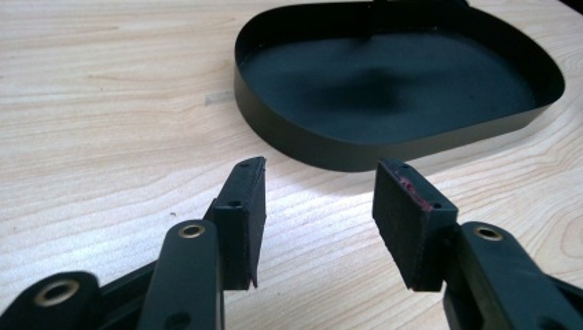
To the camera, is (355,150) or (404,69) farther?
(404,69)

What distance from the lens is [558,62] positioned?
344 millimetres

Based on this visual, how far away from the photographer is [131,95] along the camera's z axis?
0.660 ft

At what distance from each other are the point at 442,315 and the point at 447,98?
7.24 inches

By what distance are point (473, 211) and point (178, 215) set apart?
18.5 centimetres

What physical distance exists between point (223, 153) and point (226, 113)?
3.5 centimetres

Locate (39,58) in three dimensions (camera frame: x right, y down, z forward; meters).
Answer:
(-0.175, -0.074, 0.206)

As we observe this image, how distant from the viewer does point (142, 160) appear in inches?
6.86

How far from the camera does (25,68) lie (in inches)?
7.80

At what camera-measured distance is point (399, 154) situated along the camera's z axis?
0.193 meters

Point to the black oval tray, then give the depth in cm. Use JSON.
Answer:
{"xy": [323, 146], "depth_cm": 17.5}

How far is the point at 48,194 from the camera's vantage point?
15.3 centimetres

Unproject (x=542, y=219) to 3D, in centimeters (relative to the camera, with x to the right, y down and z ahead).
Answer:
(17.1, 3.7, 20.2)

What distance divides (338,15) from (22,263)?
27.9 centimetres

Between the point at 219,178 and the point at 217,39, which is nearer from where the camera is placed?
the point at 219,178

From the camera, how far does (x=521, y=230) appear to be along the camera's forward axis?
0.194m

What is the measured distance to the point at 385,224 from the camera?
0.093m

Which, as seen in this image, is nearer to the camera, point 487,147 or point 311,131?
point 311,131
